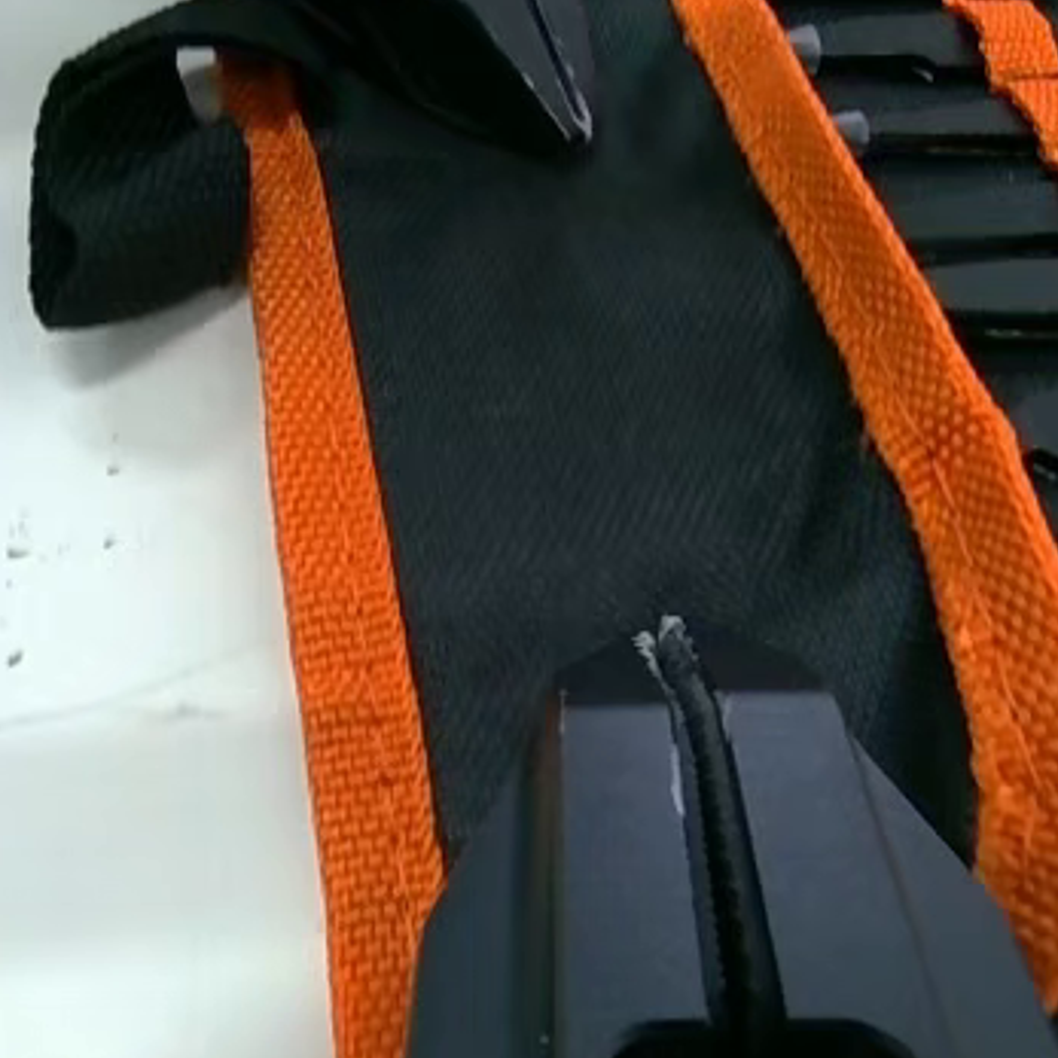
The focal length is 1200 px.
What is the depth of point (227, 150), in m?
0.132
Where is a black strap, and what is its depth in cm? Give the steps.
Position in the image: (135, 181)
Edge pixels: (43, 108), (244, 196)
Span in the image = √((244 - 43)² + (196 - 108)²) = 219 px
Actual span ≈ 2.3 cm
Distance from the camera = focal length × actual span / span in the image = 1200 × 2.3 / 219 = 12.6 cm
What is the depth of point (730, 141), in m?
0.146
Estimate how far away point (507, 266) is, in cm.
13.2
